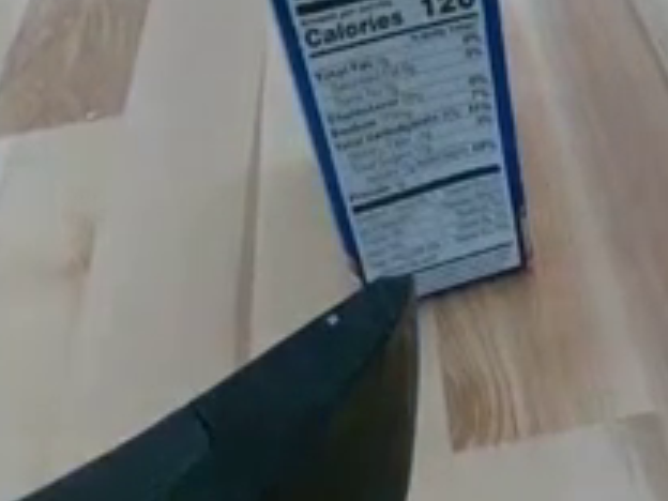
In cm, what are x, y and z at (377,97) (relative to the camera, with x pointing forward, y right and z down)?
(21.2, 0.9, -3.1)

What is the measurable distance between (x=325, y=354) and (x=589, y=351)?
156 mm

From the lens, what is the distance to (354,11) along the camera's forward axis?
19.8 centimetres

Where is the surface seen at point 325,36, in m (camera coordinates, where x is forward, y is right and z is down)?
(0.200, -0.001, -0.041)

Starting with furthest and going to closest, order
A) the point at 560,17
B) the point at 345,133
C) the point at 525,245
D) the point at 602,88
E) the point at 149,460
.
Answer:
the point at 560,17 → the point at 602,88 → the point at 525,245 → the point at 345,133 → the point at 149,460

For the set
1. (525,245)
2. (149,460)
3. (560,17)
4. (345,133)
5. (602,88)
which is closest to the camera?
(149,460)

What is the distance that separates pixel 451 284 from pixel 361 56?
6.9cm

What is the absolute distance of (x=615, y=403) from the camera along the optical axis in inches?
8.69

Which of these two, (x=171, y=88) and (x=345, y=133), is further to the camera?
(x=171, y=88)

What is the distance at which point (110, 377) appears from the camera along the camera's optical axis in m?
0.260

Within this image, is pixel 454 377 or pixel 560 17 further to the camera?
pixel 560 17

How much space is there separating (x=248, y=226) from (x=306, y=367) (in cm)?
20.4

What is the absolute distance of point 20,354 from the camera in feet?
0.892

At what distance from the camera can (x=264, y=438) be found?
7.4cm

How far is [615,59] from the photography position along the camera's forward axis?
0.306 m

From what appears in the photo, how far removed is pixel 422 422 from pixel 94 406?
0.076m

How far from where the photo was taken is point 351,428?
0.083 meters

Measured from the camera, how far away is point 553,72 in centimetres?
30.9

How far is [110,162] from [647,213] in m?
0.159

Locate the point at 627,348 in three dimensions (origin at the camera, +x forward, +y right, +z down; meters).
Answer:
(0.230, 0.066, 0.022)

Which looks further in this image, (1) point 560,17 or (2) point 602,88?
(1) point 560,17

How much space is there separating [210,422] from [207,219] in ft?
0.721

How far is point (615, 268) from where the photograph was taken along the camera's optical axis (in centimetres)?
24.7
